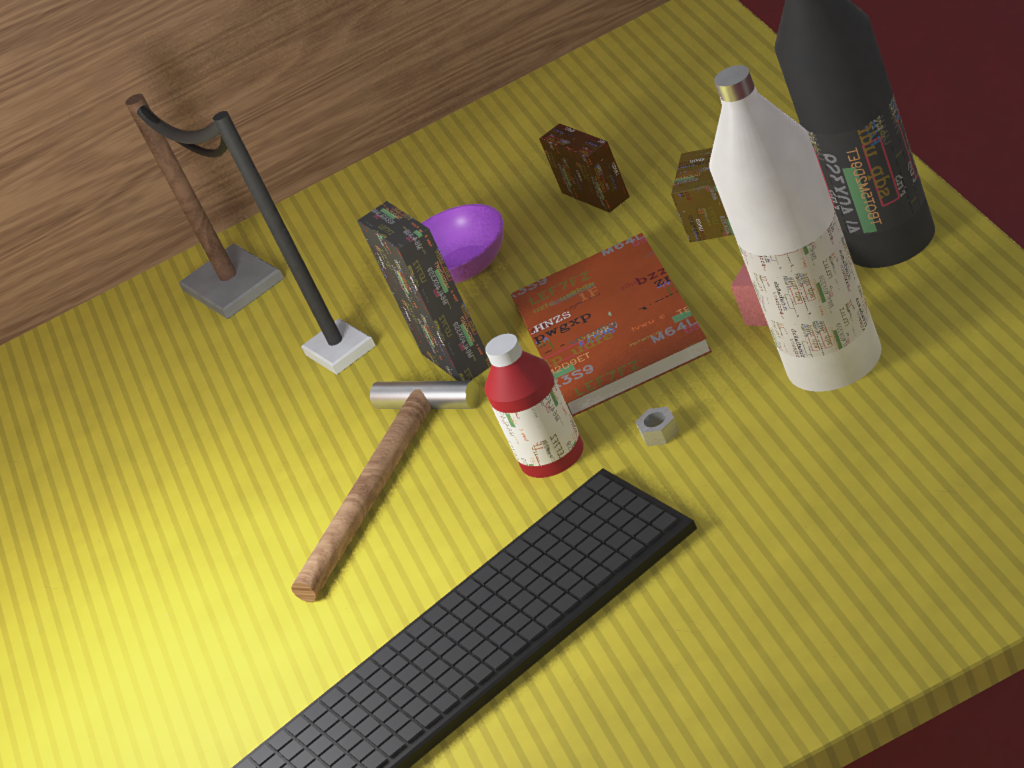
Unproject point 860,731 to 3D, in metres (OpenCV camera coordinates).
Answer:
(0.263, 0.262, 1.830)

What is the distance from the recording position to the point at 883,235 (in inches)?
88.21

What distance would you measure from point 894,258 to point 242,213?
2.751ft

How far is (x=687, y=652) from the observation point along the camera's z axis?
6.424 feet

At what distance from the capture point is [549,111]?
2.71 meters

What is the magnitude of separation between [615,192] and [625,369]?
1.006 ft

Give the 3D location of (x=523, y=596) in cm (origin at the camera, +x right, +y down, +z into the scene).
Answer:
(1.0, 18.0, 205.7)

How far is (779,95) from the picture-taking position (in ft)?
8.41

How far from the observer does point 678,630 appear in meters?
1.98

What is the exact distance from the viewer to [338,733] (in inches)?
79.02

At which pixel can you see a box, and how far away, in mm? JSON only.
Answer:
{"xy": [584, 167], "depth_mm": 2482}

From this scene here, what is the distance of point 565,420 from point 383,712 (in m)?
0.34

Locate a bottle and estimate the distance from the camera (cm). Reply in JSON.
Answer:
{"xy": [790, 239], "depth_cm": 205.4}

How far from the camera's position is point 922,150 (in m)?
3.58

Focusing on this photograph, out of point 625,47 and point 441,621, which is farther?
point 625,47

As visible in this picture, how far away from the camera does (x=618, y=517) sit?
6.867 ft

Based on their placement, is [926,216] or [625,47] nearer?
[926,216]

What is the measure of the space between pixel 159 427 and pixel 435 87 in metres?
0.54

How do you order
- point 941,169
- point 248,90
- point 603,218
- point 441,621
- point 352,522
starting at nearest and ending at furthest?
point 441,621 < point 352,522 < point 603,218 < point 248,90 < point 941,169
